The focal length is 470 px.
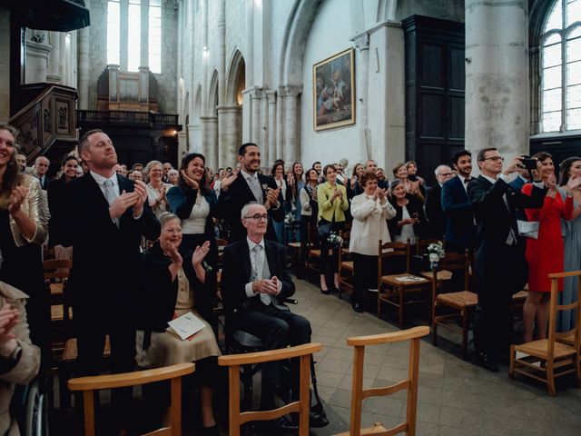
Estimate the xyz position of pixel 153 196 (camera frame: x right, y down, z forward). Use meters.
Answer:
(-1.67, -0.26, 5.73)

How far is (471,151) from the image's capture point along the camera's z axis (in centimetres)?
707

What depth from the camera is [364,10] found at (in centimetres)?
1036

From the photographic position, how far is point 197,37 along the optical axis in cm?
2533

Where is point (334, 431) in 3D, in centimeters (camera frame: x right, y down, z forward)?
(29, 140, 308)

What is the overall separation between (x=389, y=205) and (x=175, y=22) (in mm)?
29837

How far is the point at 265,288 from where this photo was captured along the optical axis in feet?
10.9

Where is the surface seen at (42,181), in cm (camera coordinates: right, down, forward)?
(-368, -55, 695)

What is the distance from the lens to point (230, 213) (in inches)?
182

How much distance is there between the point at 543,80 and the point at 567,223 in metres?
10.3

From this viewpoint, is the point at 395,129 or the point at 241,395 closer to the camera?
the point at 241,395

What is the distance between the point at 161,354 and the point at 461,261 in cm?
337

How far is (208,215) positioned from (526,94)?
17.1 feet

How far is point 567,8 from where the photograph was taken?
12203mm

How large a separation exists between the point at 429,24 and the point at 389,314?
6.73 meters

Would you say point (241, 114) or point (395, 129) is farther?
point (241, 114)

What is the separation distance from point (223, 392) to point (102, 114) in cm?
2507

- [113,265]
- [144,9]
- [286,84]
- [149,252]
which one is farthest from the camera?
[144,9]

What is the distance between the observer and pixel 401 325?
5.11 meters

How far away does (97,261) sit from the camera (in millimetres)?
2637

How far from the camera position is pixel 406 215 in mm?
6062

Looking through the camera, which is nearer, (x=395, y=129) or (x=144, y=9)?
(x=395, y=129)

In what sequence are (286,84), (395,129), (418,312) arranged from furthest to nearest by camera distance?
(286,84) > (395,129) > (418,312)
